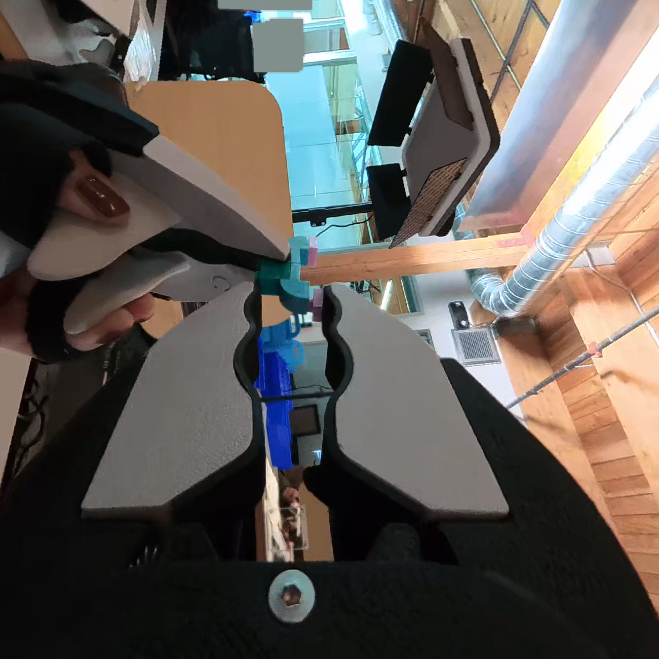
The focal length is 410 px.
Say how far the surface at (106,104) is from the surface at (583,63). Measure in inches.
~105.7 inches
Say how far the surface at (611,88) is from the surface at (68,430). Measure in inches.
~117.2 inches
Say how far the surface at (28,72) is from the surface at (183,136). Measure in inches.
~17.6 inches
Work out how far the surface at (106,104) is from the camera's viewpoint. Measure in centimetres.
~12.0 centimetres
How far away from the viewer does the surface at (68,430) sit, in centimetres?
~7.3 centimetres
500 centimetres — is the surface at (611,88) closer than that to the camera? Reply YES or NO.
YES
